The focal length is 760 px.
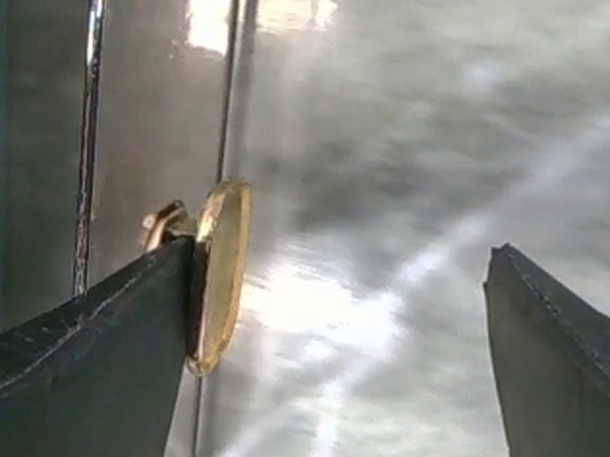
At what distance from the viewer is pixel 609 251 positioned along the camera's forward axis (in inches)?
6.86

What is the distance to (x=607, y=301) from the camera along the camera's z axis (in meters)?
0.178

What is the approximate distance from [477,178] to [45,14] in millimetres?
113

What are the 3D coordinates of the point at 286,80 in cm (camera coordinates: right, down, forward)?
(-0.4, -3.6, 18.0)

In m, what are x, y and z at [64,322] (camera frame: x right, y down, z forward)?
(-0.032, 0.012, 0.105)

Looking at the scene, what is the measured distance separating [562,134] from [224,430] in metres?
0.120

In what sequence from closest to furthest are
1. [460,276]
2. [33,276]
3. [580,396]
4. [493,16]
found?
[580,396] → [493,16] → [460,276] → [33,276]

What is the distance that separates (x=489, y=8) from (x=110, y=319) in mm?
108

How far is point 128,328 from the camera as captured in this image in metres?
0.113

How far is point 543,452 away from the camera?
10.2 centimetres

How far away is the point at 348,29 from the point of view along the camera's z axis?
17.3cm

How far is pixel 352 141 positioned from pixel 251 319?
0.055 m

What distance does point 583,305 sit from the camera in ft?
0.352

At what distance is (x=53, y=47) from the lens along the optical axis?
191 mm

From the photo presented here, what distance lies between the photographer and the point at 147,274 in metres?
0.127

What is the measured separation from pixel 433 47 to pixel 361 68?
0.057ft

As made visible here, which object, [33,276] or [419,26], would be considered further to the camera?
[33,276]

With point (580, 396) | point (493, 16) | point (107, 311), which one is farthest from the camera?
point (493, 16)

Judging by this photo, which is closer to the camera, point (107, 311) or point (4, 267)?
point (107, 311)

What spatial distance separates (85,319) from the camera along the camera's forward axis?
0.106 metres

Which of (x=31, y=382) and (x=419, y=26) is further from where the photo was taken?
(x=419, y=26)

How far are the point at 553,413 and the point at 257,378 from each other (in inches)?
4.71

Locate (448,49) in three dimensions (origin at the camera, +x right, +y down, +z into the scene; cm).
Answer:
(3.3, -4.1, 16.9)
